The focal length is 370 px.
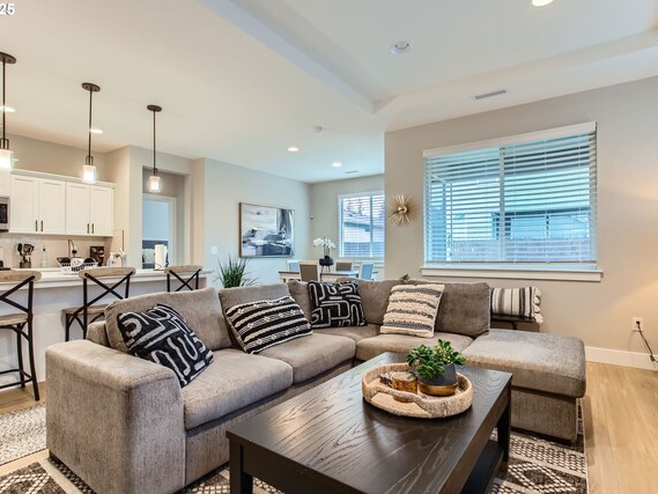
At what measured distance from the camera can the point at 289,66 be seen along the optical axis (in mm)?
3214

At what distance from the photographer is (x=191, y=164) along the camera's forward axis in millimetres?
6418

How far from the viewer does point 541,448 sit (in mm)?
2078

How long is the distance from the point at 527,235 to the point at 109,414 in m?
4.12

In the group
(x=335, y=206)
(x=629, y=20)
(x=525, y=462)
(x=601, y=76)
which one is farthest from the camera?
(x=335, y=206)

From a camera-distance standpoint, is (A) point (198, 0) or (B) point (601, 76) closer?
(A) point (198, 0)

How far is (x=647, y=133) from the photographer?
346 centimetres

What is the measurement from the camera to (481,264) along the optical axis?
434cm

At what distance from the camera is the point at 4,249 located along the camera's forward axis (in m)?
4.92

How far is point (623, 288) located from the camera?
3530 millimetres

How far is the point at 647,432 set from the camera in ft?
7.43

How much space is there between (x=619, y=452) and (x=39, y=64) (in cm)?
508

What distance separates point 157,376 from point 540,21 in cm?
356

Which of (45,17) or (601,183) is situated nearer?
(45,17)

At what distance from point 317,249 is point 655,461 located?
6.83 meters

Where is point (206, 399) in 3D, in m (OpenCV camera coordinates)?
(-0.58, 0.73, 1.75)

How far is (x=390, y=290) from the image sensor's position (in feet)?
11.2

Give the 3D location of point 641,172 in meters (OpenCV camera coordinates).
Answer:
(2.99, -0.71, 3.48)

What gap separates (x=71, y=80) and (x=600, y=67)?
488cm

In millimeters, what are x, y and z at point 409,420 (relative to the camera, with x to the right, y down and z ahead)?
(313, 670, 1412)

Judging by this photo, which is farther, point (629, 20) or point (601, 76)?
point (601, 76)

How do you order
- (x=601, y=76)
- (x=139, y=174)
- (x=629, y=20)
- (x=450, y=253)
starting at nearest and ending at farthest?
(x=629, y=20)
(x=601, y=76)
(x=450, y=253)
(x=139, y=174)

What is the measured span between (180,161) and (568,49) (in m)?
5.55
